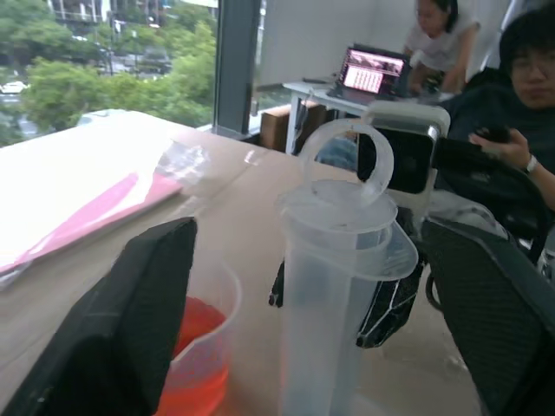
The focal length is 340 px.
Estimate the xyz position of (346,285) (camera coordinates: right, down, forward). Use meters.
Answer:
(0.025, 0.031, 0.137)

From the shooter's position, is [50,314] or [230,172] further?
[230,172]

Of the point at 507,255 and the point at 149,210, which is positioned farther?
the point at 149,210

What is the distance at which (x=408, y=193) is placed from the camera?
223mm

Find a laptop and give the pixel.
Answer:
(377, 73)

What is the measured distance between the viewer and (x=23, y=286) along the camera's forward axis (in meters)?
0.328

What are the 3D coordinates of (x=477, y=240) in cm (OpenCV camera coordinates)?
(4.3, 0.7, 7.6)

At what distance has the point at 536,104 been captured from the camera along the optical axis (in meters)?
0.947

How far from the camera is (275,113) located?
1.228m

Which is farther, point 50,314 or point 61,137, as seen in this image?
point 61,137

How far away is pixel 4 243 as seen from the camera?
35.0cm

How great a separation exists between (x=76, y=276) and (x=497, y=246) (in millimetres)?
383

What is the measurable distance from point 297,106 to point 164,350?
3.940 feet

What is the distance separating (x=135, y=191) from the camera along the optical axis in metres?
0.471

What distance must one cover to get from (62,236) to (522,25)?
1.125 m

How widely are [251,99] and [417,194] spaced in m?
1.018

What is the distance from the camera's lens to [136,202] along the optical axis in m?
0.449

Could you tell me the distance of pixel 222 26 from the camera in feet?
3.456
